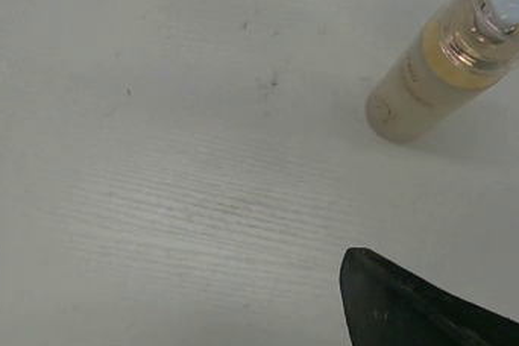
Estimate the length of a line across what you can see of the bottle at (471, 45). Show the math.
True span ~ 3.9 cm
Endpoints: (437, 11), (502, 76)
Span in the image = sqrt((502 - 437)**2 + (76 - 11)**2) = 92 px
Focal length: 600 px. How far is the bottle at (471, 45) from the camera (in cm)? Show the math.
Depth = focal length * true span / span in the image = 600 * 3.9 / 92 = 25.4 cm
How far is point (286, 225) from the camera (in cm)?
37.2
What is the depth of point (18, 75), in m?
0.398
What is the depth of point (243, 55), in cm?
39.1
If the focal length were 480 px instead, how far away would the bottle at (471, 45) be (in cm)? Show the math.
Depth = focal length * true span / span in the image = 480 * 3.9 / 92 = 20.3 cm
